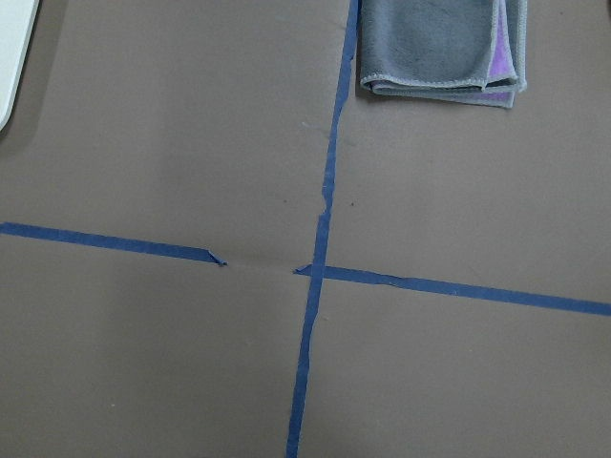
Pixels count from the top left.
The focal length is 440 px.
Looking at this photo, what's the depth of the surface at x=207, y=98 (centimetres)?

36.5 centimetres

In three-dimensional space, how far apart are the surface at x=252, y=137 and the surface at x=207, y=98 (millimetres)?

50 millimetres

